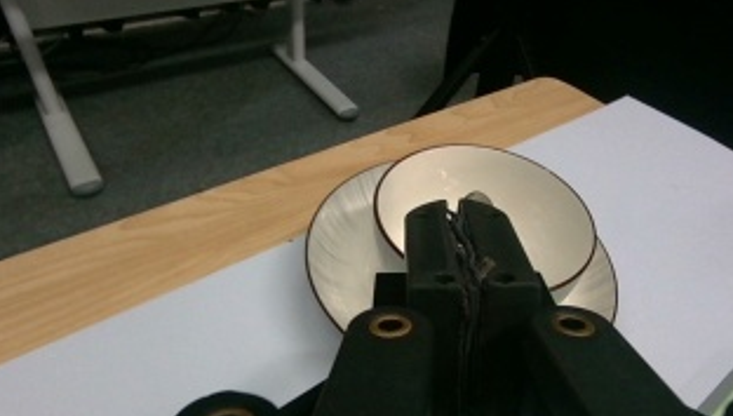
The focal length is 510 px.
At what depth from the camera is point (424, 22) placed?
2.266 meters

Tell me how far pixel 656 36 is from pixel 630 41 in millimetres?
67

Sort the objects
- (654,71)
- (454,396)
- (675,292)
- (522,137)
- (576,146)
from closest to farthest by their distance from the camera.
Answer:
(454,396) < (675,292) < (576,146) < (522,137) < (654,71)

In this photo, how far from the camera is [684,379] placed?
272 millimetres

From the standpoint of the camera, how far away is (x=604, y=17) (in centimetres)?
107.0

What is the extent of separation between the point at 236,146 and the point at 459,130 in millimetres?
1112

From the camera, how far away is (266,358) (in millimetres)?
271

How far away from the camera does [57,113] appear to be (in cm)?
148.7

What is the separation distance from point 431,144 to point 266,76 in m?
1.462

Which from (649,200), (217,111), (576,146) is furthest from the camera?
(217,111)

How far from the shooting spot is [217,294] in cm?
30.1

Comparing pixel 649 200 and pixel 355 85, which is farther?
pixel 355 85

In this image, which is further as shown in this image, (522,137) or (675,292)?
(522,137)

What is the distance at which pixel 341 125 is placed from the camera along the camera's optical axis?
1.614 metres

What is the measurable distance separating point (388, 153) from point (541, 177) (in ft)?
0.614

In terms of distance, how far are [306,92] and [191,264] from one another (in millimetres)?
1465

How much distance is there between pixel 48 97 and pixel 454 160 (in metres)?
1.508

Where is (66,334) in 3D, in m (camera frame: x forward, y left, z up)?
(0.299, 0.170, -0.072)

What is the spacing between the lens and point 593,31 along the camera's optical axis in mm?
1108

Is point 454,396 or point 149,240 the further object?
point 149,240

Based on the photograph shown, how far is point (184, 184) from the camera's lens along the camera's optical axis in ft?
4.468

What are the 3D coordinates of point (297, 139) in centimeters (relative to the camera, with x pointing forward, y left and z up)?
(154.1, 20.2, 20.0)

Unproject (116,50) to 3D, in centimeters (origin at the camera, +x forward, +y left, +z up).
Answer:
(184.1, 85.8, 54.1)
